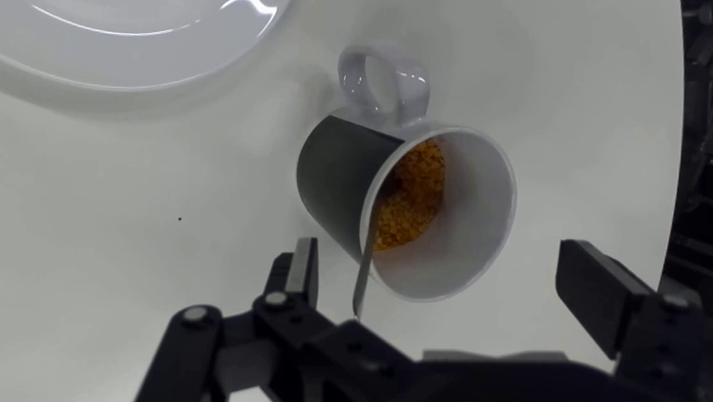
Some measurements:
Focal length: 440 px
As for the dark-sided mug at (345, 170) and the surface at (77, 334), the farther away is the surface at (77, 334).
